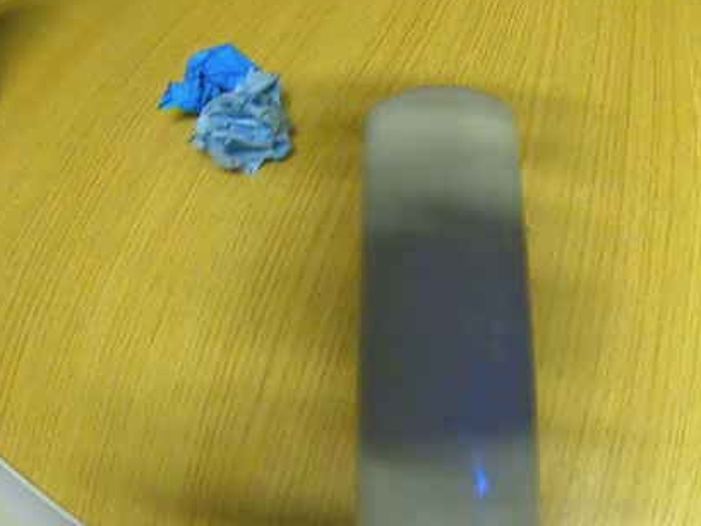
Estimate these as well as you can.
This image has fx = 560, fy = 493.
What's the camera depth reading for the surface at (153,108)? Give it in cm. In camera coordinates, the surface at (153,108) has a depth of 27 centimetres.
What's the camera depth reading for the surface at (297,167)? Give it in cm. In camera coordinates, the surface at (297,167) has a depth of 23 centimetres.
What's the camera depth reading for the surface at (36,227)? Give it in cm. In camera coordinates, the surface at (36,227) has a depth of 24 centimetres.
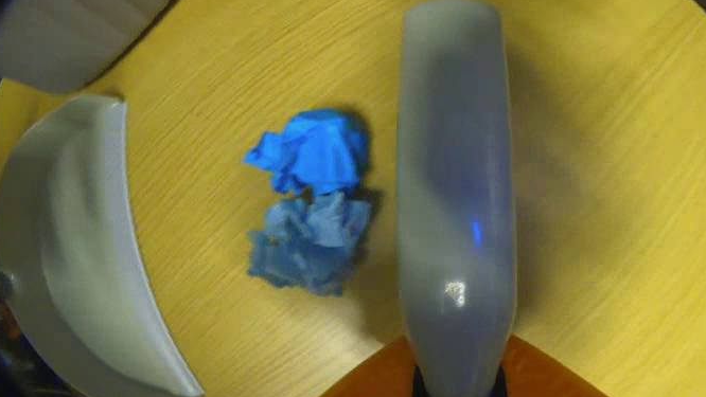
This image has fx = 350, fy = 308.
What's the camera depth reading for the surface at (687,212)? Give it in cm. In camera coordinates, the surface at (687,212) has a depth of 12 centimetres.
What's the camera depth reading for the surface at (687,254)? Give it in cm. In camera coordinates, the surface at (687,254) has a depth of 12 centimetres.
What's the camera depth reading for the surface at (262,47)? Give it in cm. In camera coordinates, the surface at (262,47) has a depth of 17 centimetres.
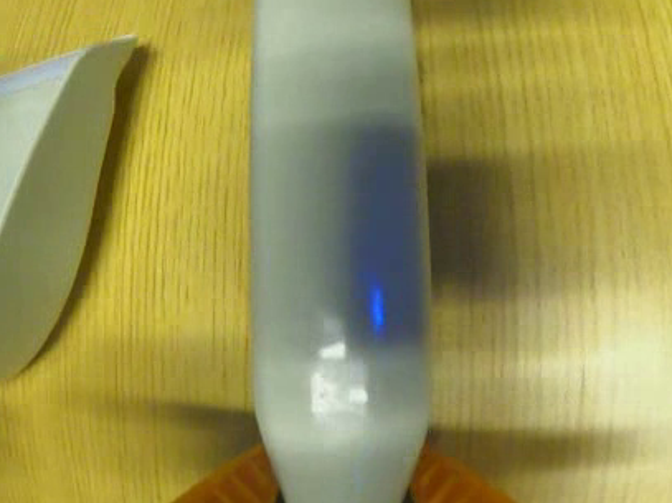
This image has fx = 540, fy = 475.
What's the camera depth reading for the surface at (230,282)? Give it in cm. In camera coordinates, the surface at (230,282) has a depth of 16 centimetres.
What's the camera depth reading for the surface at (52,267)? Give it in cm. In camera coordinates, the surface at (52,267) has a depth of 14 centimetres.
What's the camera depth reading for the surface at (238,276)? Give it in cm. In camera coordinates, the surface at (238,276) has a depth of 16 centimetres.
